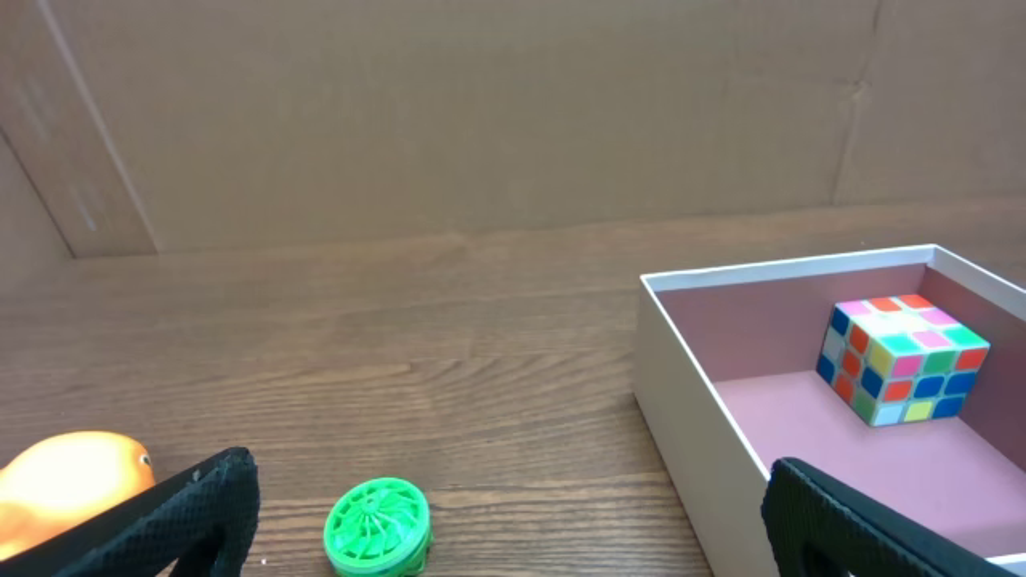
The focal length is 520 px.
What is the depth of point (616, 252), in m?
0.54
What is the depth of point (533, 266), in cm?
52.0
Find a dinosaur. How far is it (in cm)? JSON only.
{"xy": [64, 481], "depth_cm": 25.7}
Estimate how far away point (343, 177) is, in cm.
56.6
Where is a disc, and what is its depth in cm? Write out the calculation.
Pixel: (379, 528)
Endpoints: (324, 527), (430, 527)
Size in pixels = 430 - 324 = 106 px
Physical size: about 5.1 cm
Depth = focal length * physical size / size in pixels = 520 * 5.1 / 106 = 25.0 cm
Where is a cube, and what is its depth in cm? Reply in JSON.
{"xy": [898, 356], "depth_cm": 28.5}
